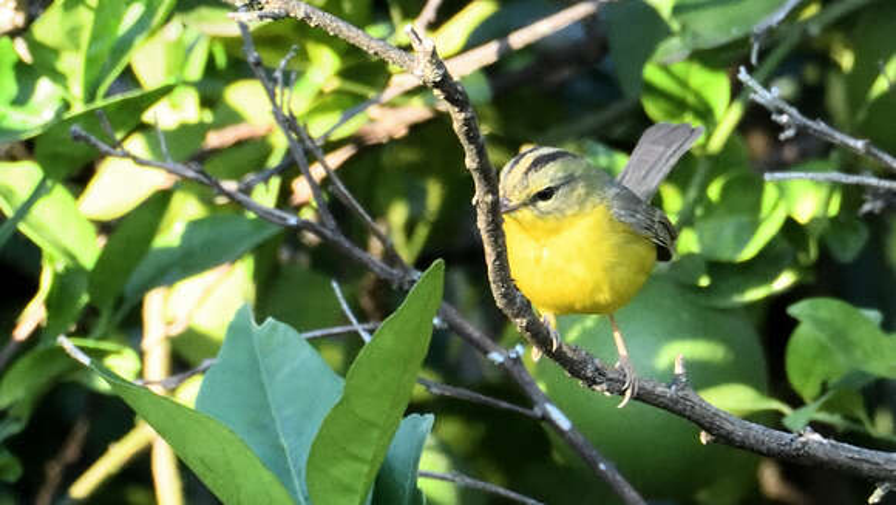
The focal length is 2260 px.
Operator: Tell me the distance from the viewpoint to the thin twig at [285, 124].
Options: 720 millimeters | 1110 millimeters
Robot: 720 millimeters
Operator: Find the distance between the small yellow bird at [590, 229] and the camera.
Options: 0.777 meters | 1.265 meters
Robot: 0.777 meters
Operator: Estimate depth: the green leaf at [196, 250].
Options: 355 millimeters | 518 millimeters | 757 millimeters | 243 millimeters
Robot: 757 millimeters
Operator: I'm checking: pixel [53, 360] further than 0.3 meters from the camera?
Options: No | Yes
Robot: Yes
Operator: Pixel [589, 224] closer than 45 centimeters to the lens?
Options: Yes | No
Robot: No
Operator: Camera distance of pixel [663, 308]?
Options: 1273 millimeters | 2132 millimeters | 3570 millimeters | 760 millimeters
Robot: 760 millimeters
